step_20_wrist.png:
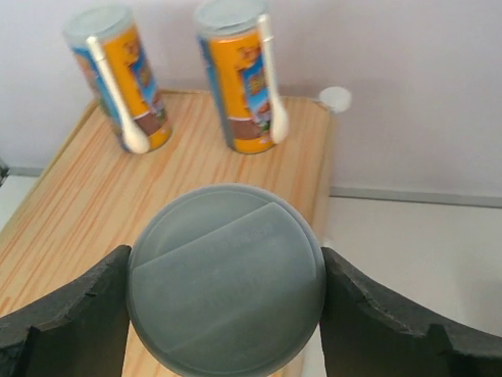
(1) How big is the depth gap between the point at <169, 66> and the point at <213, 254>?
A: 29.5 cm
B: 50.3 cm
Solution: B
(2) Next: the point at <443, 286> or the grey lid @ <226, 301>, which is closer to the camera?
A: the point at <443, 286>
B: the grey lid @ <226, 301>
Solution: B
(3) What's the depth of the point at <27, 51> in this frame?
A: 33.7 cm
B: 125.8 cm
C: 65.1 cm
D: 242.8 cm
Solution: C
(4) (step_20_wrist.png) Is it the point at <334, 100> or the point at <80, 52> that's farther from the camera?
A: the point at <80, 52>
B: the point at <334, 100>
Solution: B
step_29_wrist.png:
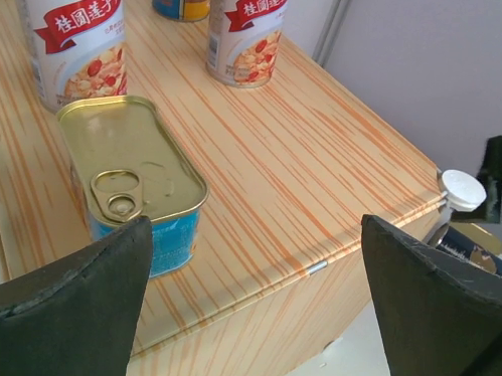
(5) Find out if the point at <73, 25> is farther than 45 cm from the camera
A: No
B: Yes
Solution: A
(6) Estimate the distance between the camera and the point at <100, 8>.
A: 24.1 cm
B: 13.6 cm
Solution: A
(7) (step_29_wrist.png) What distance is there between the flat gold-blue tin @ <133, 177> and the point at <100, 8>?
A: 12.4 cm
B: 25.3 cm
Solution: A
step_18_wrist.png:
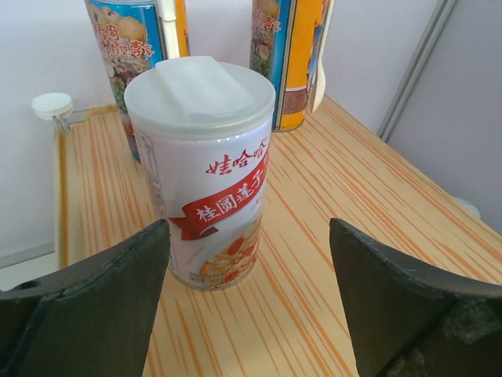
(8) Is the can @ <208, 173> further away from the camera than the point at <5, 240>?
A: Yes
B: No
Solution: B
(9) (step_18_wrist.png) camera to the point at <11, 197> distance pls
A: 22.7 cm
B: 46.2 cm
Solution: B
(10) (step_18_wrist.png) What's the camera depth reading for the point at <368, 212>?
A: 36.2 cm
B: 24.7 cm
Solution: B
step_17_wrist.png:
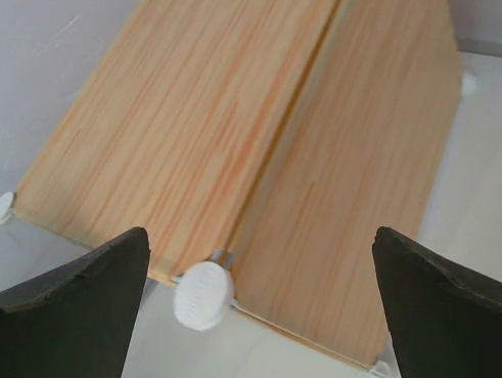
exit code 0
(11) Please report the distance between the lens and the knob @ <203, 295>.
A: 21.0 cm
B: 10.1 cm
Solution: A
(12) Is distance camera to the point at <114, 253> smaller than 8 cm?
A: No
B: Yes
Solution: A
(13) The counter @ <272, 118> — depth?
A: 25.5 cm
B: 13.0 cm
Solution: A
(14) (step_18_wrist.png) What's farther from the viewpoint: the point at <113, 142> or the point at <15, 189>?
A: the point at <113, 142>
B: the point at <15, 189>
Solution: B
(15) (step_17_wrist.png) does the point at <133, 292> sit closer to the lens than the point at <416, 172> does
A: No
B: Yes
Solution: B
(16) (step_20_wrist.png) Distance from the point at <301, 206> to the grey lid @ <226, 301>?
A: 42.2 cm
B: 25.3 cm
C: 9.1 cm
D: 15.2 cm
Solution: B
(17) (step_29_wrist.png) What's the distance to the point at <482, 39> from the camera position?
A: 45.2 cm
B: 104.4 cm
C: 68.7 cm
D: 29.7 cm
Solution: C
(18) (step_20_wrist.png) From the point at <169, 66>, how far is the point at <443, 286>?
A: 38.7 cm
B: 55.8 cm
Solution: B
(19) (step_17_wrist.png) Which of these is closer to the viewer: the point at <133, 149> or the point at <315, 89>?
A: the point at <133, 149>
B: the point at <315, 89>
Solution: B
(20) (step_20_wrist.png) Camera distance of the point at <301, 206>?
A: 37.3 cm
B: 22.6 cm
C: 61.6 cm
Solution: A
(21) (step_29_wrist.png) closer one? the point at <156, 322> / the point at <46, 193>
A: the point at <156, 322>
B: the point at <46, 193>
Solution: A
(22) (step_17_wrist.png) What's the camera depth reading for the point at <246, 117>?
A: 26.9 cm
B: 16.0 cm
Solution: A
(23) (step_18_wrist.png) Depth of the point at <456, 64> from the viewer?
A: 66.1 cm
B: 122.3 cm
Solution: A
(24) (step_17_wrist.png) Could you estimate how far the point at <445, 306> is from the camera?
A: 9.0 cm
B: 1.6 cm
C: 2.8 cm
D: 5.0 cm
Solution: A
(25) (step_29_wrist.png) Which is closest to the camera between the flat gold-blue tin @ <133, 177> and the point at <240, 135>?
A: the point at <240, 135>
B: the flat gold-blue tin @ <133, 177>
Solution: B
